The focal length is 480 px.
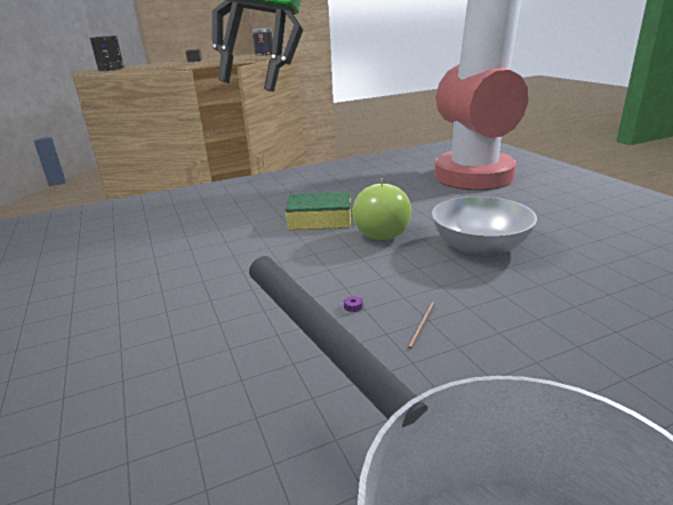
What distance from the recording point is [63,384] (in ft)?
1.463

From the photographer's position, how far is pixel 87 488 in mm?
346

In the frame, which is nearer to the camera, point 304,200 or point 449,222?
point 449,222

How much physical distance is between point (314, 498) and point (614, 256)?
1.586 ft

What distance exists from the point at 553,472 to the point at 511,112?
625 mm

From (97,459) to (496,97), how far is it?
71.9 cm

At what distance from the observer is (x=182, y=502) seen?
1.092 feet

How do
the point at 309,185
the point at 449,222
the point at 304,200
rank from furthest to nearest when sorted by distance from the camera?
the point at 309,185
the point at 304,200
the point at 449,222

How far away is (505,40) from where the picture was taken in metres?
0.755

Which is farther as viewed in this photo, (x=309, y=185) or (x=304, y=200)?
(x=309, y=185)

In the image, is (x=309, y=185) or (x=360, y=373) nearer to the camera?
(x=360, y=373)

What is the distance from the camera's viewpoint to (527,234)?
1.935ft

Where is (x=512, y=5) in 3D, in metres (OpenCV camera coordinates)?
(0.266, -0.374, 0.734)

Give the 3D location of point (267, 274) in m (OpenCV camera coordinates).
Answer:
(-0.052, 0.017, 0.365)

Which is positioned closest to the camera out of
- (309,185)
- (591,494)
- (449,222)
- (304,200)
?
(591,494)

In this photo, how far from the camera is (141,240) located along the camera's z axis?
72.1 centimetres

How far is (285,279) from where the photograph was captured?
1.179ft

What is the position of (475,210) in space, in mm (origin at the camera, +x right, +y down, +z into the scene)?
(197, -59, 686)

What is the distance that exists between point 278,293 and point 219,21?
1.718 ft

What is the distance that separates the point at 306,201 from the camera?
0.731 m

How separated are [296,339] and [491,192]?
0.490m

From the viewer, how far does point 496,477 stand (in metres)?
0.325

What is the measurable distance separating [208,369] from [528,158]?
0.792m
